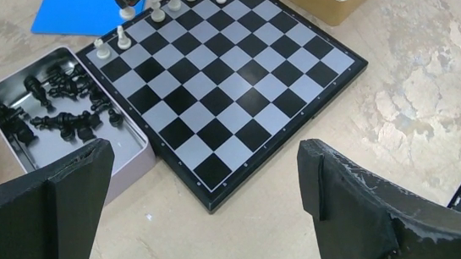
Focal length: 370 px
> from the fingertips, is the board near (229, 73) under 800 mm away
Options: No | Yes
Yes
